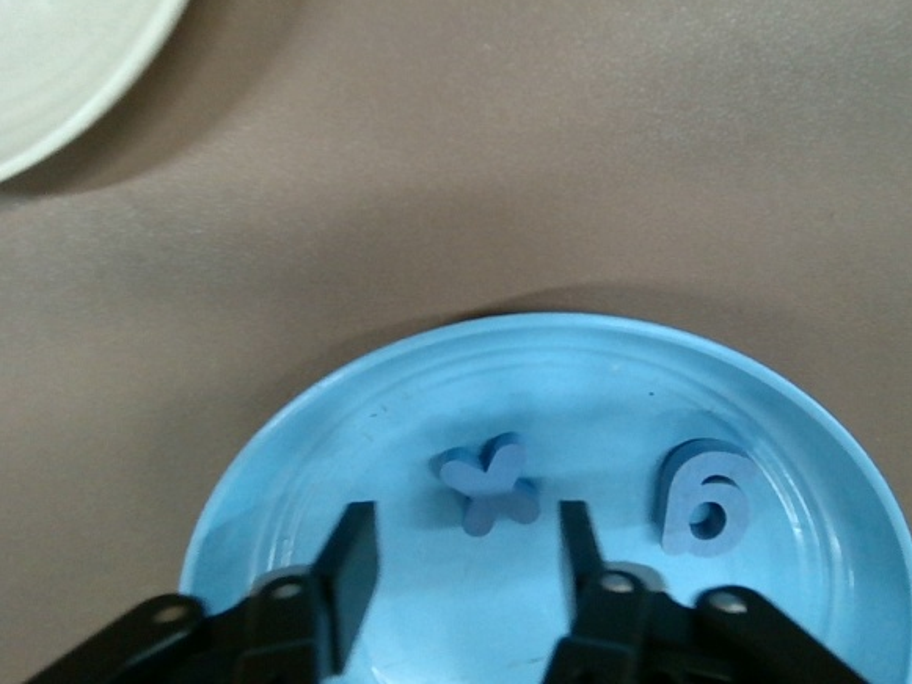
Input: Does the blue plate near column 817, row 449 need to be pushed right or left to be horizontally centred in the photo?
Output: Left
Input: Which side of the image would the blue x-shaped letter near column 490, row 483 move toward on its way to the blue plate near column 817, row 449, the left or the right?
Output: Right
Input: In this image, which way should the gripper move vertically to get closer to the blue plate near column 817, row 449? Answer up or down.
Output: Up
